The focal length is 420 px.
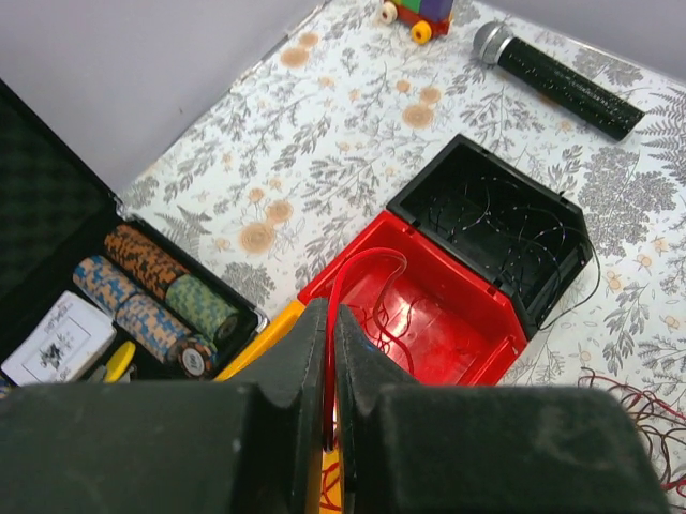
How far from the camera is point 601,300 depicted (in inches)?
17.11

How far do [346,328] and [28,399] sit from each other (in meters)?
0.084

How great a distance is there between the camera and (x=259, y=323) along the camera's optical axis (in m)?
0.403

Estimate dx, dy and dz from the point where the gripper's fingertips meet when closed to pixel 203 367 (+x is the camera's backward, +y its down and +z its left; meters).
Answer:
(-0.243, 0.082, 0.122)

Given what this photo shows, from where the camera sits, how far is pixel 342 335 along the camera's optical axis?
0.105m

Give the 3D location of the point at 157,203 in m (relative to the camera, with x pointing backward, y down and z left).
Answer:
(-0.508, -0.069, 0.215)

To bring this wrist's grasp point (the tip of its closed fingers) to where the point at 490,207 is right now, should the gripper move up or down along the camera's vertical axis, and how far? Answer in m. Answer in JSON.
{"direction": "up", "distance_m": 0.077}

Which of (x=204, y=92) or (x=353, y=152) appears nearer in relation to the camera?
(x=353, y=152)

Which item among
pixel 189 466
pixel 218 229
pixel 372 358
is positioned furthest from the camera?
pixel 218 229

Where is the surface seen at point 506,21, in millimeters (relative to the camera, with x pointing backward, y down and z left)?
(-615, -354, -254)

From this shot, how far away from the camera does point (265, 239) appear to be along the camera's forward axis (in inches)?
18.93

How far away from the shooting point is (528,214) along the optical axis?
43.1cm

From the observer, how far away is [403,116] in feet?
1.794

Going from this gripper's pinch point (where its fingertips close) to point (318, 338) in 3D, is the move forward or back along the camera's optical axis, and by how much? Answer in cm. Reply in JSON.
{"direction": "back", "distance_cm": 4.1}

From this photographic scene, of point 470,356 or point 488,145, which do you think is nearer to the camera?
point 470,356

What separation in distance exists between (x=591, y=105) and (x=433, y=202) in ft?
0.776

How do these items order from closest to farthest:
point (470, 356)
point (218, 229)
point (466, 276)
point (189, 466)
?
point (189, 466), point (466, 276), point (470, 356), point (218, 229)

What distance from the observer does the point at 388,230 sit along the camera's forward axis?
1.320ft

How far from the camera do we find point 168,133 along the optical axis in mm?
547

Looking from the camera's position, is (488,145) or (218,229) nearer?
(218,229)

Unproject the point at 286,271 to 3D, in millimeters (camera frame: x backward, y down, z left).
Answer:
(-463, 12, 53)

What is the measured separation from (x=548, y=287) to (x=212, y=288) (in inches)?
12.89

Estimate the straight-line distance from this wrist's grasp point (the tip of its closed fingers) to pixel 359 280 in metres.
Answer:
0.302

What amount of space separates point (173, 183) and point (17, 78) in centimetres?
18.1

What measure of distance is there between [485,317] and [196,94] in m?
0.456

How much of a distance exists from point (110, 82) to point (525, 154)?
0.485m

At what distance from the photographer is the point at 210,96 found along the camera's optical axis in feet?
1.882
